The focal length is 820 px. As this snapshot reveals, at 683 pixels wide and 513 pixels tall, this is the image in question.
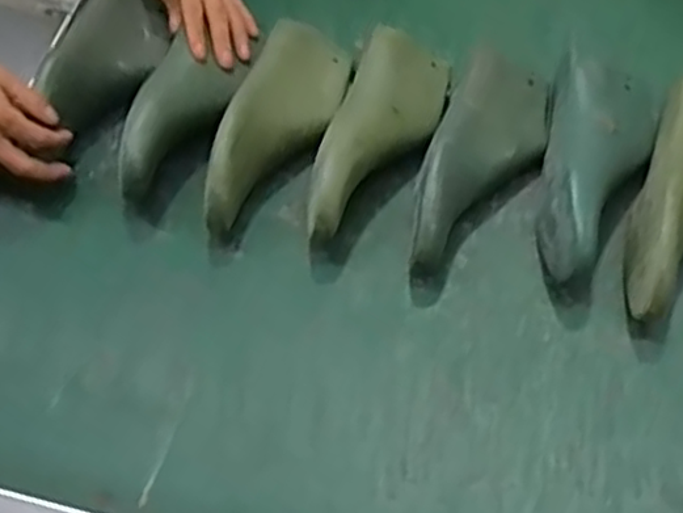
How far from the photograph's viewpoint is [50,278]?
30.98 inches

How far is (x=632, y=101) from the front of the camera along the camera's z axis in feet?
2.514

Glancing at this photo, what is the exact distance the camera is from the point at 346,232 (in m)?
0.783

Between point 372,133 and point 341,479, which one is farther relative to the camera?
point 372,133

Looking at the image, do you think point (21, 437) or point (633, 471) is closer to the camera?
point (633, 471)

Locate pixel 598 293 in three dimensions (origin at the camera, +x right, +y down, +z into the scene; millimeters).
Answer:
(232, 33, 720)

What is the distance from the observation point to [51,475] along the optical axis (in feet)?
2.256

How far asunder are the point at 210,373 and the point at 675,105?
47.6 cm

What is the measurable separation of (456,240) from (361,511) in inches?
10.50

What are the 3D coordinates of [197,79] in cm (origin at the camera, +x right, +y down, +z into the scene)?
(-14.1, -17.4, 82.8)

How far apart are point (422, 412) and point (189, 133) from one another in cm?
37.0

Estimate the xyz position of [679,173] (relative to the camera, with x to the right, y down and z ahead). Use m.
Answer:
(0.281, -0.069, 0.658)

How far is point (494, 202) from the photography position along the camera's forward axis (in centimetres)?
77.9

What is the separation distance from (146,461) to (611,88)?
541 mm

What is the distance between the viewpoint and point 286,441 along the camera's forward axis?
67.4 centimetres

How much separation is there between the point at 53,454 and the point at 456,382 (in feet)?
1.123

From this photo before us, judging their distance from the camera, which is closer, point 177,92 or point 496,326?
point 496,326

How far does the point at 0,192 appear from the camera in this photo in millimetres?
825

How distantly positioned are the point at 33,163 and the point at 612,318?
549 mm

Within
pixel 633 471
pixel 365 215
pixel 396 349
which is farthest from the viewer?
pixel 365 215

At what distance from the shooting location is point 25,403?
0.719 metres

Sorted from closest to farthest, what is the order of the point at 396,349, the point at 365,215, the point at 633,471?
1. the point at 633,471
2. the point at 396,349
3. the point at 365,215

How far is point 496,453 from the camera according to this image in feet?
2.142
